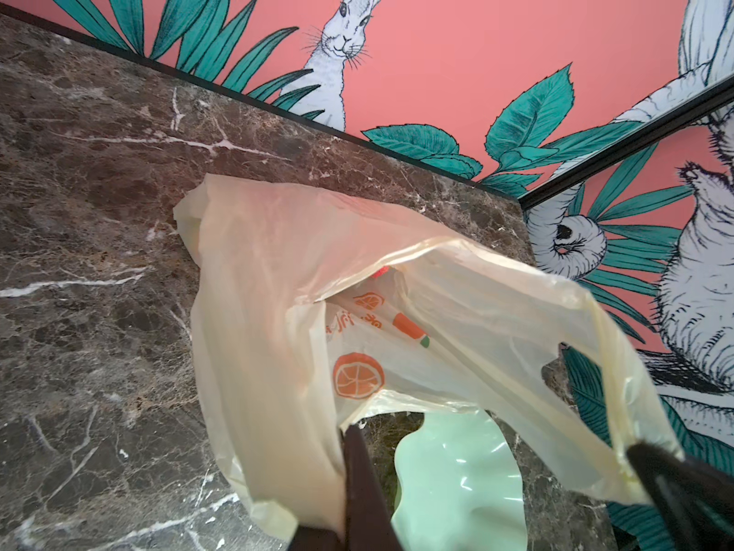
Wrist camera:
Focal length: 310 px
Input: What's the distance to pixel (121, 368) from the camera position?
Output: About 0.294 m.
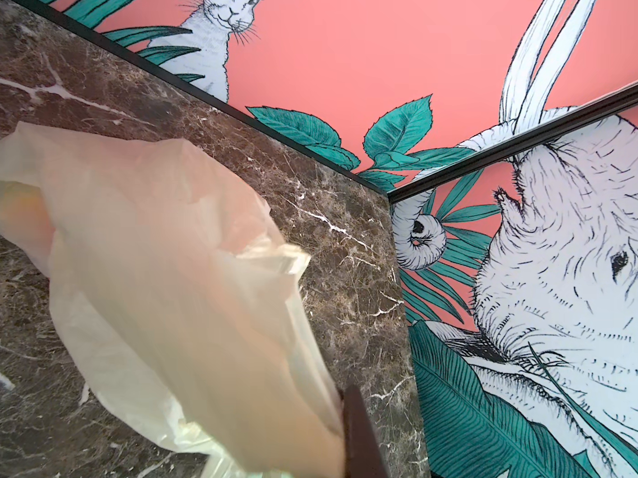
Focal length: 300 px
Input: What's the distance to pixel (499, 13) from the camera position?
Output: About 0.450 m.
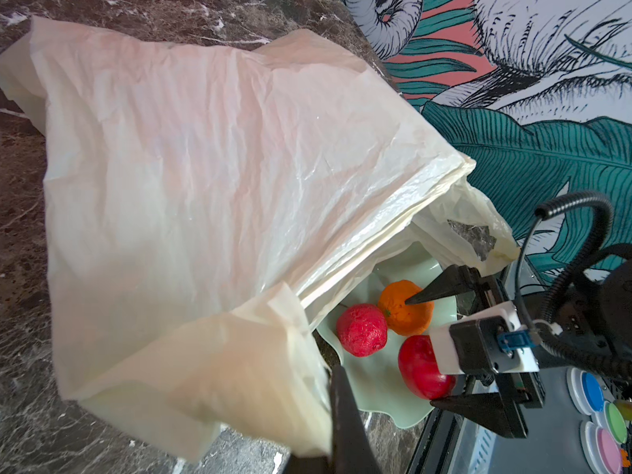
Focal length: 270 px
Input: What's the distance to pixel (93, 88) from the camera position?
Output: About 0.156 m.
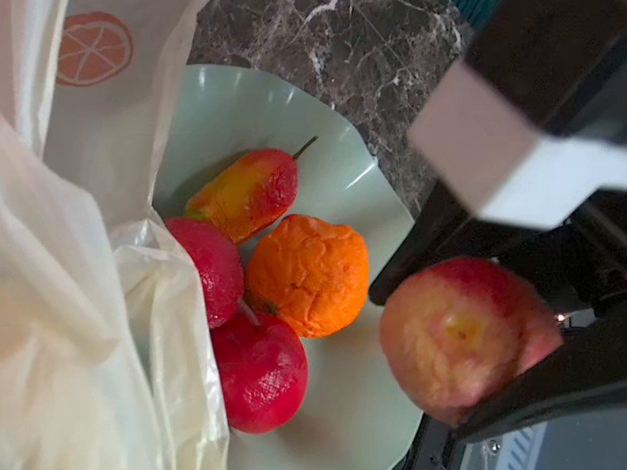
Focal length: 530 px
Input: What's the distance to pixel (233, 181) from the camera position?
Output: About 0.303 m.
